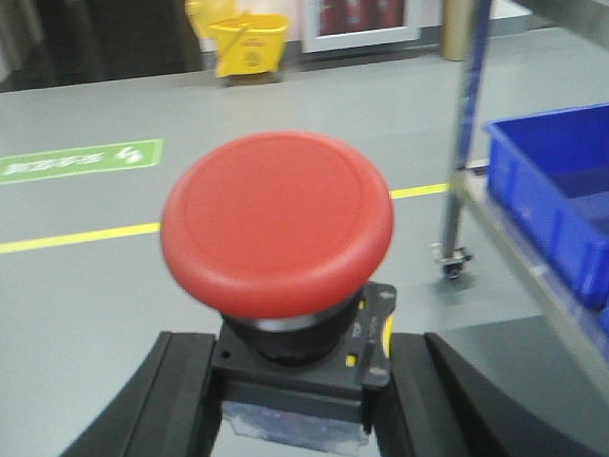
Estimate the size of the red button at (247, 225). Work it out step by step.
Physical size ≈ 4.3 cm
Edges: (161, 225), (393, 225)
Size in the image = 393 - 161 = 232 px
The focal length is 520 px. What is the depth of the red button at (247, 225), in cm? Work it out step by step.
Distance from the camera = focal length · physical size / size in the image = 520 · 4.3 / 232 = 9.6 cm
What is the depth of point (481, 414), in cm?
8.6
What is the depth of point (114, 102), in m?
3.039
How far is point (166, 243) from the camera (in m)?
0.094
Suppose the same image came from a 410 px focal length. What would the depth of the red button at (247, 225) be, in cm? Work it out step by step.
Distance from the camera = focal length · physical size / size in the image = 410 · 4.3 / 232 = 7.6 cm
